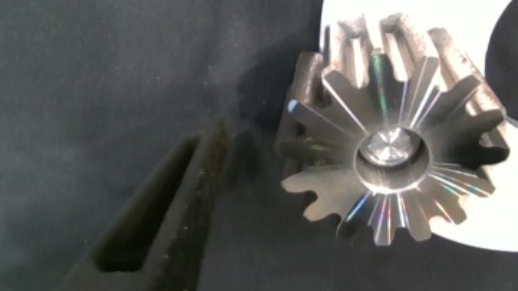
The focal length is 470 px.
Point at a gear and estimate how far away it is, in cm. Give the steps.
Position in the image: (383, 134)
Endpoints: (287, 100), (497, 162)
Size in the image = sqrt((497 - 287)^2 + (162 - 100)^2) = 219 px
Real size ≈ 4.8 cm
Depth = focal length * real size / size in the image = 470 * 4.8 / 219 = 10.3 cm
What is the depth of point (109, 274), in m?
0.077
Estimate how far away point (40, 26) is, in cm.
12.9
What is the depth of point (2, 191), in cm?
15.7
